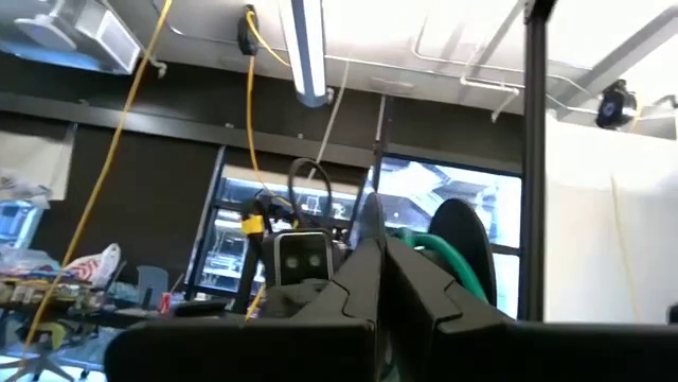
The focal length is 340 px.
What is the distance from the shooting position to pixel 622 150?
120.76 inches

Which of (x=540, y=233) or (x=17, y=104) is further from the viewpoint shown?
(x=17, y=104)

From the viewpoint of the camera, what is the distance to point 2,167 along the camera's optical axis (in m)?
3.310

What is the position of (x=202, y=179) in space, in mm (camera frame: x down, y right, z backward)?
(-145, -1392, -3414)

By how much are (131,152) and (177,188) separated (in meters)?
0.603

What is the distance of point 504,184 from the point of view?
3.564 metres

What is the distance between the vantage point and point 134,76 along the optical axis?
137.40 inches

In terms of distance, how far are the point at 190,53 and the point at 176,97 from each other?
1.512 ft

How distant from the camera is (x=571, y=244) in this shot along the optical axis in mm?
2900

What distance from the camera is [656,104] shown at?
2724 millimetres

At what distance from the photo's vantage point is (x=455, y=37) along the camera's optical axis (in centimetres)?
267.2

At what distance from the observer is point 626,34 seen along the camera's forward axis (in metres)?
2.224

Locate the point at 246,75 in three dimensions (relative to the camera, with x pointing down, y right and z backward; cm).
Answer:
(-125.0, -101.4, -360.8)

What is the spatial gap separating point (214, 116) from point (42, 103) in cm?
168.3

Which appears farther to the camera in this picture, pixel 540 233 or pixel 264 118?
pixel 264 118

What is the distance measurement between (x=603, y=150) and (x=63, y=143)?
5.158 metres

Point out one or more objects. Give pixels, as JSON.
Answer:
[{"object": "green bend", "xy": [451, 256]}]

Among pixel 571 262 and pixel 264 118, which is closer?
pixel 571 262
